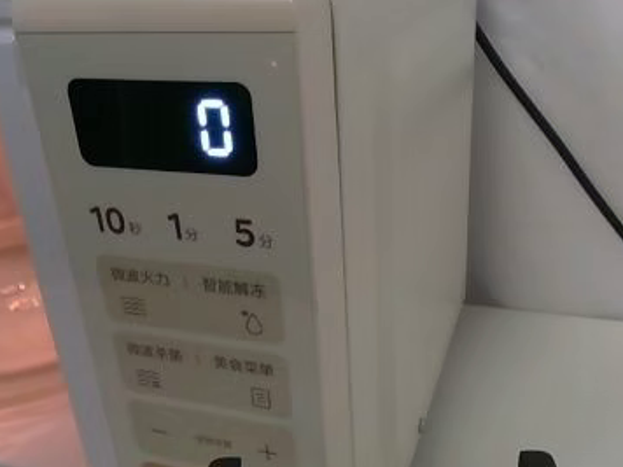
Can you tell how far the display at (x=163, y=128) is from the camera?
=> 173 millimetres or so.
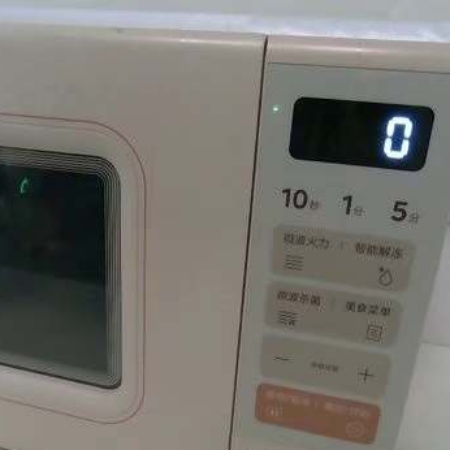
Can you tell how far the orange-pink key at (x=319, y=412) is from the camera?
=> 242 millimetres or so.
